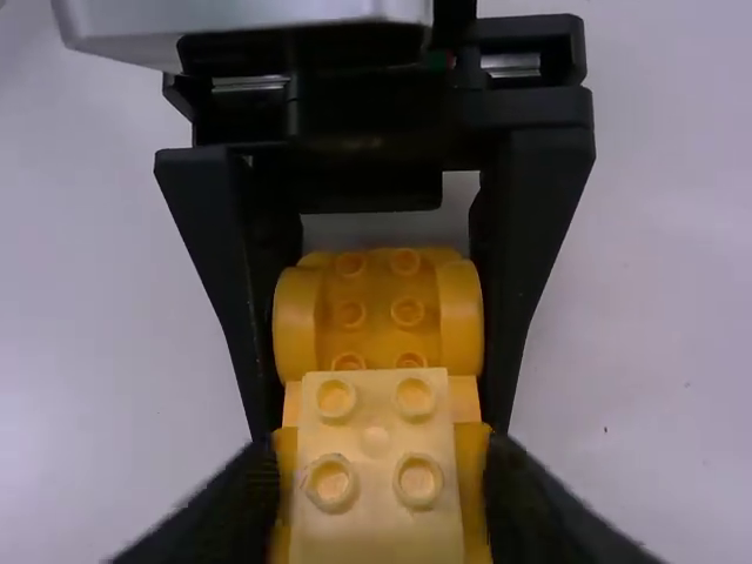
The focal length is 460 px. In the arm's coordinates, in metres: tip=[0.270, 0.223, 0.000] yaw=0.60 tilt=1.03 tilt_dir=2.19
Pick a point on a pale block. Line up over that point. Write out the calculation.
Pale block: pixel (376, 441)
Going straight down, the gripper lands at: (380, 456)
Error right in the image ≈ -0.001 m
Error up in the image ≈ 0.001 m
Image right, in the arm's axes = (cos(yaw), sin(yaw)) = (cos(0.60), sin(0.60)) = (0.825, 0.565)
Image up, in the arm's axes = (-sin(yaw), cos(yaw)) = (-0.565, 0.825)
Move = error right × image right + error up × image up = -0.001 × (0.825, 0.565) + 0.001 × (-0.565, 0.825) = (-0.001, 0.000) m
Target = tip + move = (0.270, 0.223) + (-0.001, 0.000) = (0.269, 0.223) m
Distance to move = √((-0.001)² + 0.000²) = 0.001 m
Lined up already (within 0.02 m)? 0.001 < 0.02, so yes
